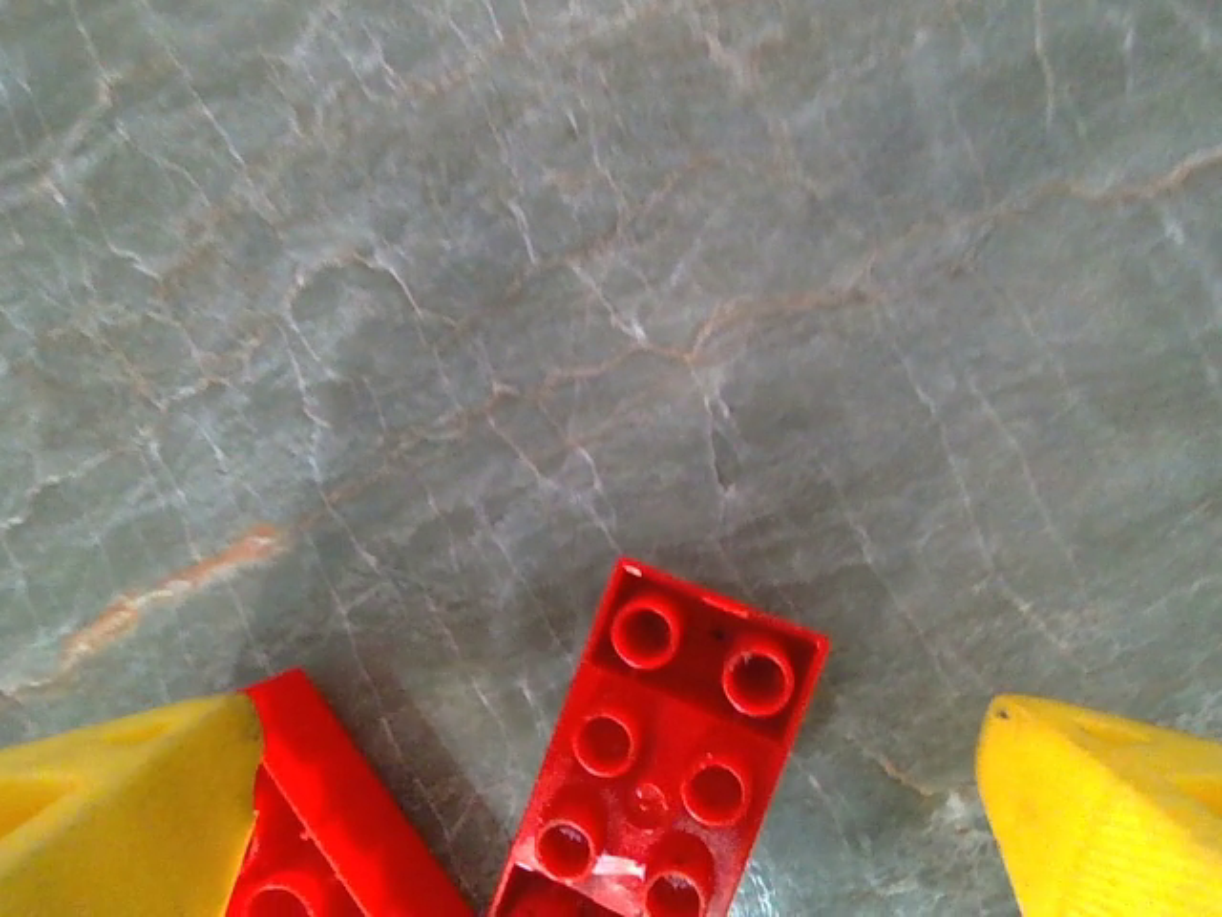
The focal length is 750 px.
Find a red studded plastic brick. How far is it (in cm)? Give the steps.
Location: (690, 696)
Edges: (554, 735), (762, 816)
Apparent size = √((762 − 554)² + (816 − 735)²) = 223 px
Physical size ≈ 3.1 cm
Distance = focal length × physical size ÷ apparent size = 750 × 3.1 ÷ 223 = 10.4 cm
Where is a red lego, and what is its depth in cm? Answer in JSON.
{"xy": [333, 851], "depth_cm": 11.0}
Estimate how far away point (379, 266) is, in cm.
13.5
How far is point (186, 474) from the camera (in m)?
0.14
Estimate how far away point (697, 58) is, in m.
0.12
